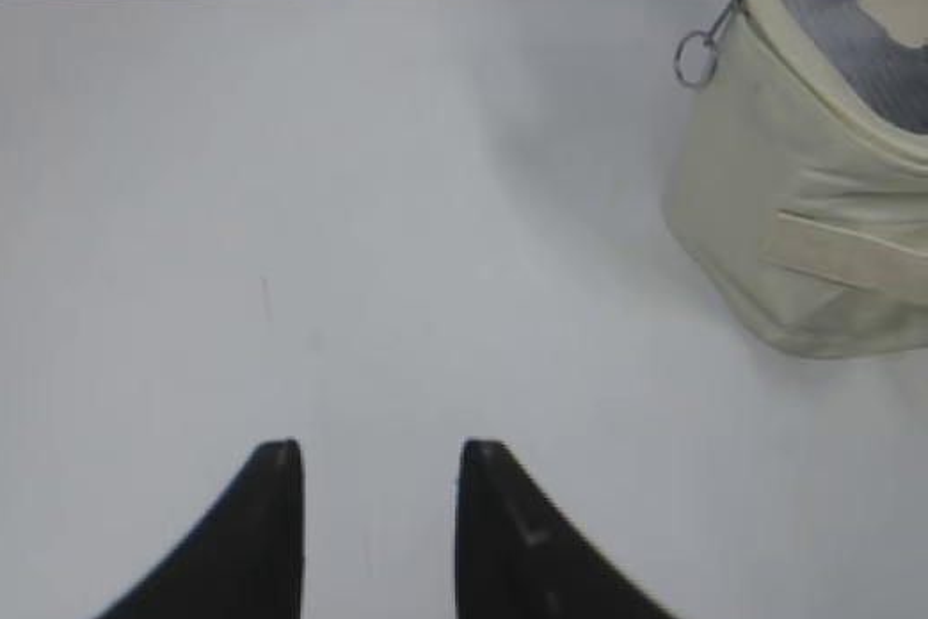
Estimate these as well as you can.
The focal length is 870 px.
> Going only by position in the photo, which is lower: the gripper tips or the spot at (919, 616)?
the spot at (919, 616)
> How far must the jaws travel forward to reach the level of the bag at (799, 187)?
about 297 mm
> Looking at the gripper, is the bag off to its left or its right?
right
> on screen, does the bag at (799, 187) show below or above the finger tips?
above
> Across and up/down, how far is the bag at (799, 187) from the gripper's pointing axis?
201 mm to the right; 41 mm down
